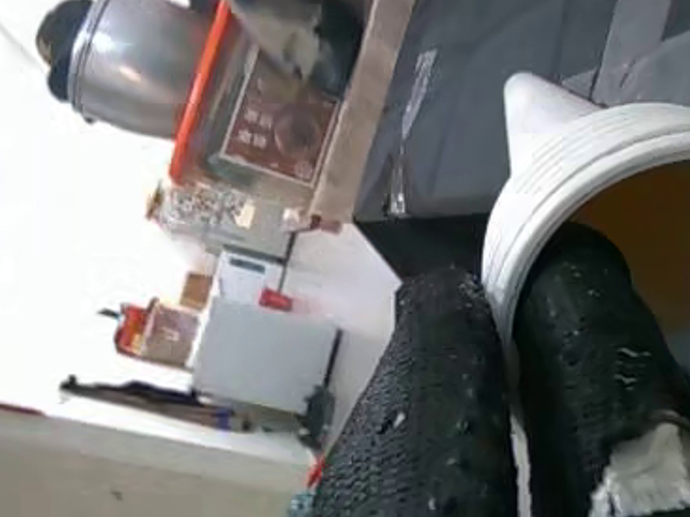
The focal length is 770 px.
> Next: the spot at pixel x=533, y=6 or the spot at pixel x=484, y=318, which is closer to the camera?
the spot at pixel x=484, y=318
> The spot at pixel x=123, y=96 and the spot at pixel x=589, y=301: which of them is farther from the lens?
the spot at pixel x=123, y=96
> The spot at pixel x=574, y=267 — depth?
0.075 m
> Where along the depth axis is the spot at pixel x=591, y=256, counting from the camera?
0.077 m
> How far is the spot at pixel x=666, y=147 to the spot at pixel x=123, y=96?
1.473 m
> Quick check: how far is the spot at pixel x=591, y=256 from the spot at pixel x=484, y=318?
0.014 m
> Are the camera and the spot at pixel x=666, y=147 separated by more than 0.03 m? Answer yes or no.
yes
